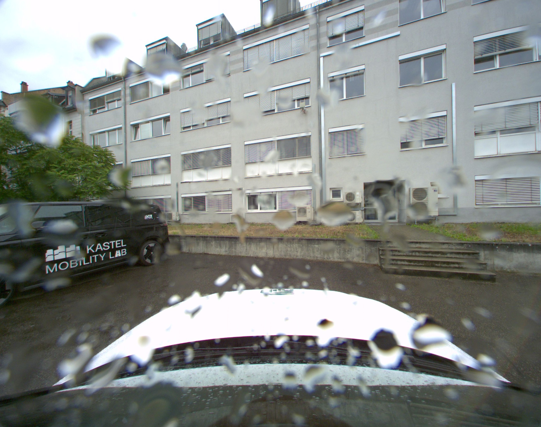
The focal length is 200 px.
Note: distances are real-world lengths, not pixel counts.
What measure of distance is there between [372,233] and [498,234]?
3.44m

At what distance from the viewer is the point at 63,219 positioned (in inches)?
165

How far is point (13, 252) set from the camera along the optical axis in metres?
3.54

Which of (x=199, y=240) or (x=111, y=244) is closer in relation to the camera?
(x=111, y=244)

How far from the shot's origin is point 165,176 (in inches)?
609

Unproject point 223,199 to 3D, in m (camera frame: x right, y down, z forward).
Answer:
(-3.39, -0.86, 13.62)

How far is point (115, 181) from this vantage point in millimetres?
13911

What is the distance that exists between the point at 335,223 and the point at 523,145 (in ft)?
27.6

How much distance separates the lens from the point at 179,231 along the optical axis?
29.8 ft

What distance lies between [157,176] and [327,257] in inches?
594

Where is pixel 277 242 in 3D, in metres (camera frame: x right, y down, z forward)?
(0.12, 0.97, 6.50)

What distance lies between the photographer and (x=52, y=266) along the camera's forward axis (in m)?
4.07

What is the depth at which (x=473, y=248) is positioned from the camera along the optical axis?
4.83 m

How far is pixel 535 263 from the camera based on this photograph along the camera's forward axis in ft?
14.6

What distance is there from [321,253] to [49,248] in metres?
6.27

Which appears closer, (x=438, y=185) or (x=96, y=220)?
(x=96, y=220)

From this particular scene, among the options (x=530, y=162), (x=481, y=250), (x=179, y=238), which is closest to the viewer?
(x=481, y=250)

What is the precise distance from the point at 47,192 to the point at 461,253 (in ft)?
66.0

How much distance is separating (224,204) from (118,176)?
740cm

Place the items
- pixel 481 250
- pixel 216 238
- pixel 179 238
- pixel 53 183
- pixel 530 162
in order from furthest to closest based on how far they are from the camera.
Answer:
pixel 53 183 > pixel 530 162 > pixel 179 238 > pixel 216 238 > pixel 481 250

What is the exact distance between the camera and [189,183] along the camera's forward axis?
47.6 ft

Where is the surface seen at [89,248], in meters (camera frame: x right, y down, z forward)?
(-4.22, 0.81, 4.63)

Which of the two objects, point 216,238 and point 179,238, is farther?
point 179,238
